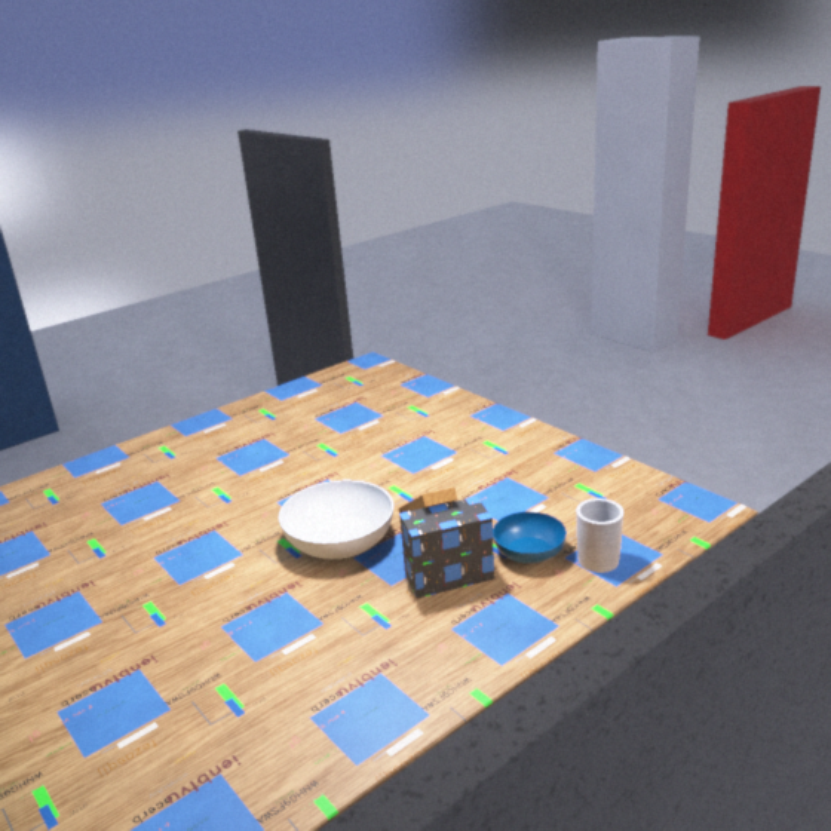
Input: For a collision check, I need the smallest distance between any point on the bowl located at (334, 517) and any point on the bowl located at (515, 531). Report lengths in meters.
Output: 0.142
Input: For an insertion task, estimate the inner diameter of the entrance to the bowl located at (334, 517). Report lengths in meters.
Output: 0.158
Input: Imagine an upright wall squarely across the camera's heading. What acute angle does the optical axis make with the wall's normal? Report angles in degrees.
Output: 26
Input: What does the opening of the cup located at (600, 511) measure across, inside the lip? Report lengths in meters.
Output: 0.052
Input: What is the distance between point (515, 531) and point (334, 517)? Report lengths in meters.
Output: 0.273
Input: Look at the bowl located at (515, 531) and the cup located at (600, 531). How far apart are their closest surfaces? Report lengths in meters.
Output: 0.015
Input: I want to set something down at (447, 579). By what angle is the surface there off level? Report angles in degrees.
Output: 90
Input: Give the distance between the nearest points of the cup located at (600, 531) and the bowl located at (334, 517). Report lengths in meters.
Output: 0.254
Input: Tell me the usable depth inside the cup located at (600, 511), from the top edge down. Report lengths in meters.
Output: 0.073
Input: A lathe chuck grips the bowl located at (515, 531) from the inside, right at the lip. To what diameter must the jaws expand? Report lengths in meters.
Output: 0.097
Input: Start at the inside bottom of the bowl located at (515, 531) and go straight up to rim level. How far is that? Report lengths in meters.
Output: 0.030
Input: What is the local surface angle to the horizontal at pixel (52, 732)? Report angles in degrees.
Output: 0
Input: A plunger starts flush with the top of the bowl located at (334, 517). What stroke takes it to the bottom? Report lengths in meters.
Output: 0.046
